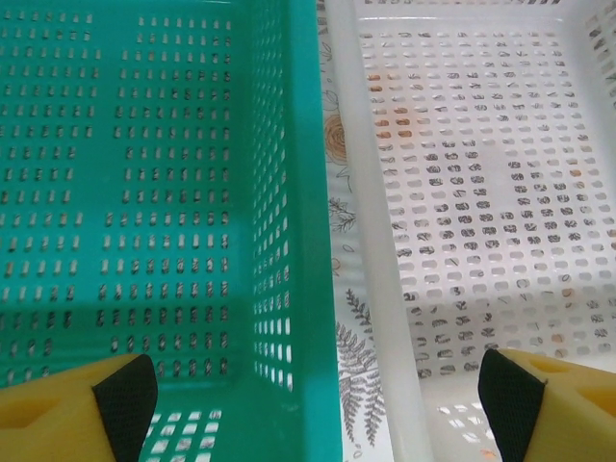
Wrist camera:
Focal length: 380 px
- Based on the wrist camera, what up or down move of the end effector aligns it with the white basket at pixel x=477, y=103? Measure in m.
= up: 0.036
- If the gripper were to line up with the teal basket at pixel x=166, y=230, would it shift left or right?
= left
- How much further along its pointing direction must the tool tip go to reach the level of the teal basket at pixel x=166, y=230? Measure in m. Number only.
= 0.144
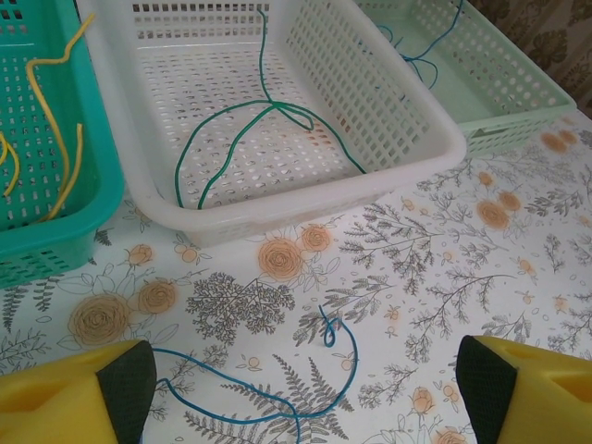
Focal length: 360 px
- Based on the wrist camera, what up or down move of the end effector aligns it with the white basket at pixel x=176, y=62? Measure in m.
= up: 0.057
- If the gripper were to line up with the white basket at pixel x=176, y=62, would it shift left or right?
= left
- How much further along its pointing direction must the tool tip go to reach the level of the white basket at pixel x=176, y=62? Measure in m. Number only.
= 0.394
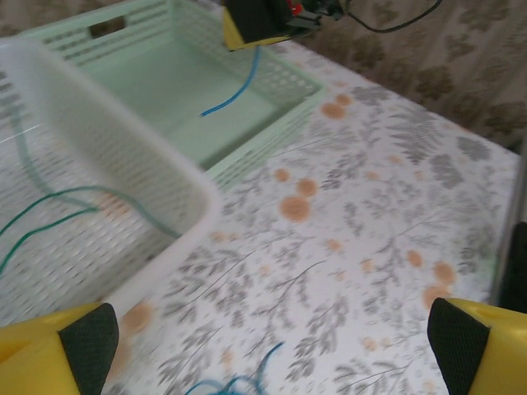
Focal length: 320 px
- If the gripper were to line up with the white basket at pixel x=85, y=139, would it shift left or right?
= left
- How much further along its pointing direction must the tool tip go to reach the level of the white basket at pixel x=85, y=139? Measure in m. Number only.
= 0.311
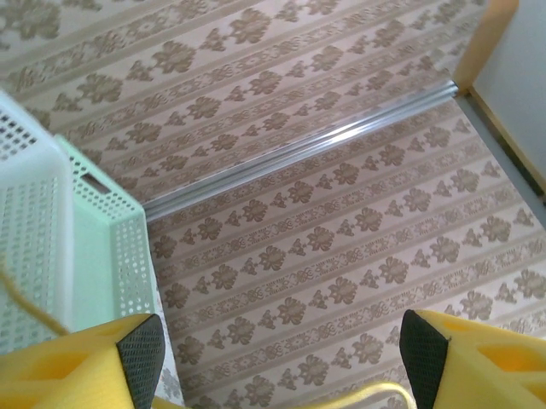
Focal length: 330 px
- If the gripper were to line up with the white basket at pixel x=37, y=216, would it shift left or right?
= left
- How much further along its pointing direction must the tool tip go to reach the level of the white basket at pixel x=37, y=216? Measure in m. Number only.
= 0.301
